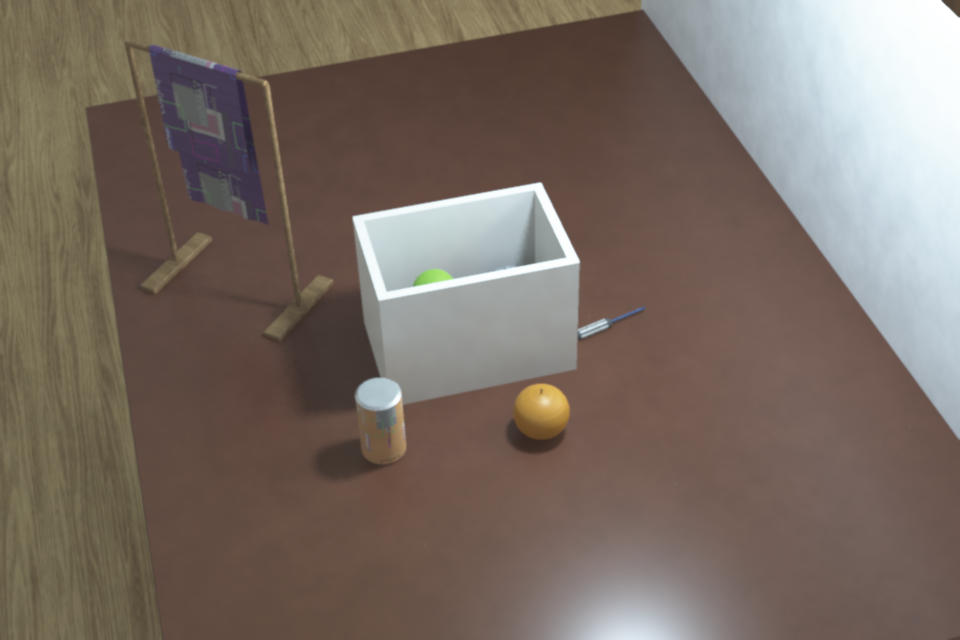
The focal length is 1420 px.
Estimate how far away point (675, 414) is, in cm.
214.4
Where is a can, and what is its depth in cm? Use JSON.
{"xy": [381, 420], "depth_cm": 201.7}
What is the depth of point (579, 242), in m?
2.45
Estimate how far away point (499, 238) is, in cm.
225.1
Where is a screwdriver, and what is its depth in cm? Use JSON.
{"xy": [600, 325], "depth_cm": 227.4}
